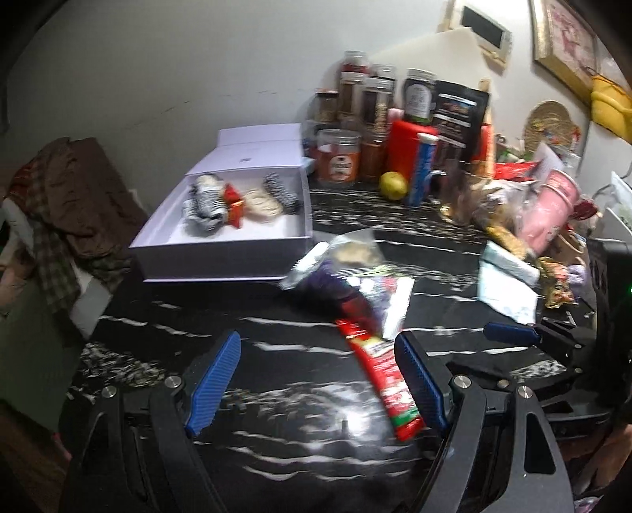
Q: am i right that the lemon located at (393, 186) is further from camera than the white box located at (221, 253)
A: yes
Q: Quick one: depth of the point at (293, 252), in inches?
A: Estimated at 10.3 in.
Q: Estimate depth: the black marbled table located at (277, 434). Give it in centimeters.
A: It's about 15.8 cm away.
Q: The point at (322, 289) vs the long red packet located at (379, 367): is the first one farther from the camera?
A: yes
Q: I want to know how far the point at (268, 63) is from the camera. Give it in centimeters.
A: Depth: 46.7 cm.
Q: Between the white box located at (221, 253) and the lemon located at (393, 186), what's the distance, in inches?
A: It's about 13.0 in.
